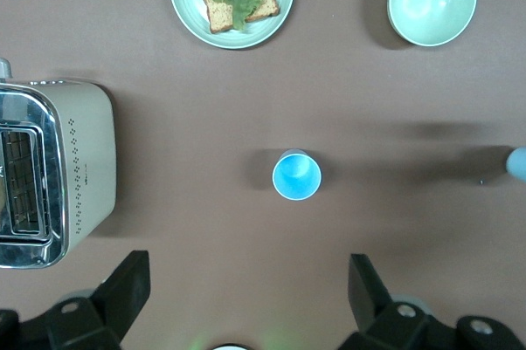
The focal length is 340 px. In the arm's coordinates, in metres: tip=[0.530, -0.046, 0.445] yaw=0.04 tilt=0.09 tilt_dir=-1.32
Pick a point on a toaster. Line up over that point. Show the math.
Toaster: pixel (51, 131)
Going straight down, the gripper lands at: (260, 135)
Offset right in the picture ≈ -0.260 m
Offset up in the picture ≈ 0.038 m
Picture right, in the arm's axes = (cos(yaw), sin(yaw)) = (cos(0.04), sin(0.04)) = (0.999, 0.040)
Picture up, in the arm's axes = (-sin(yaw), cos(yaw)) = (-0.040, 0.999)
Move = offset right × picture right + offset up × picture up = -0.260 × (0.999, 0.040) + 0.038 × (-0.040, 0.999) = (-0.261, 0.028) m
Target = tip + move = (0.530, -0.046) + (-0.261, 0.028) = (0.269, -0.018) m
Length of the move = √((-0.261)² + 0.028²) = 0.262 m
Lined up to begin with (within 0.02 m)? 0.262 ≥ 0.02, so no
